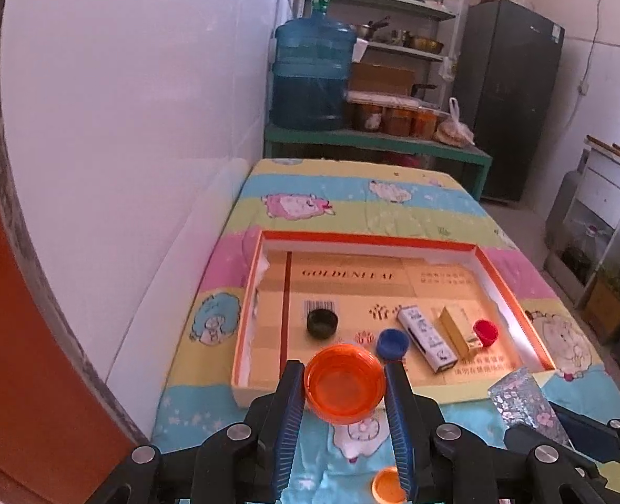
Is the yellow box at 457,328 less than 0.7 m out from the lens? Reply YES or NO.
YES
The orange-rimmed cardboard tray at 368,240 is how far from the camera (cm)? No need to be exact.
42
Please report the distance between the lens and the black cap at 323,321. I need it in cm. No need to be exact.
31
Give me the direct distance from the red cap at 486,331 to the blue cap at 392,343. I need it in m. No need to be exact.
0.12
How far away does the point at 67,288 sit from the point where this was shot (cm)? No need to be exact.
14
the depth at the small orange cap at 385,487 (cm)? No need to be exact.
18
